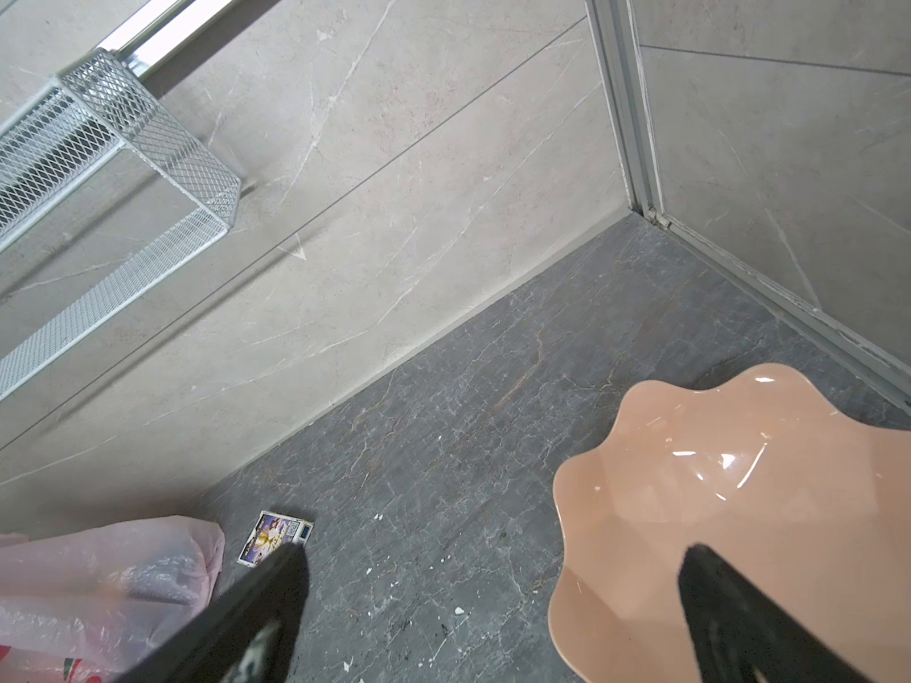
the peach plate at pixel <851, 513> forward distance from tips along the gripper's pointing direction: 0.12 m
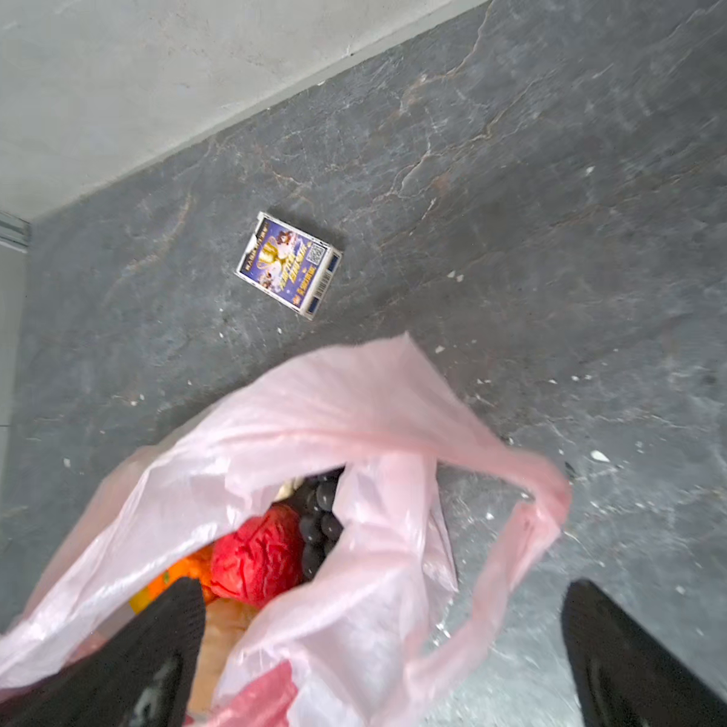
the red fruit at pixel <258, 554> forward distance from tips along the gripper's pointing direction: 0.13 m
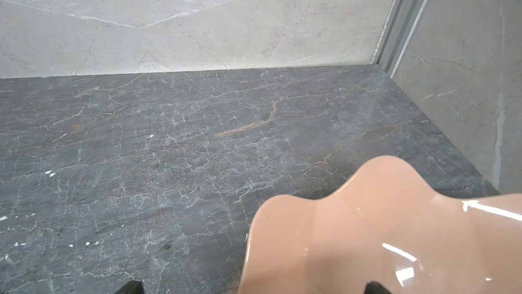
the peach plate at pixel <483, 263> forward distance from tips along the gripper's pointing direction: 0.05 m
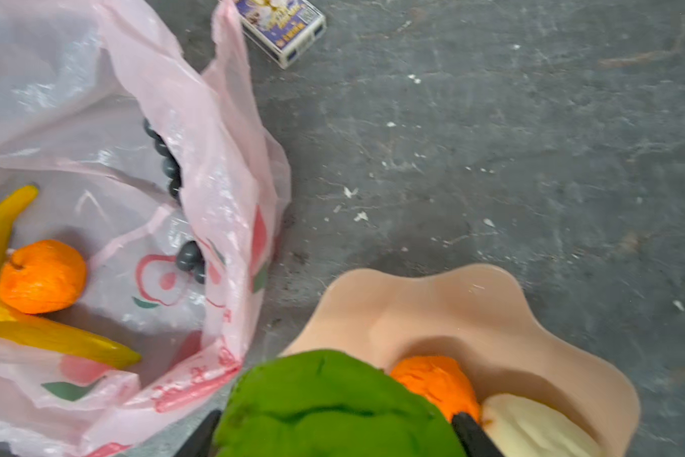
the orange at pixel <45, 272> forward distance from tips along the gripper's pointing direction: 0.16 m
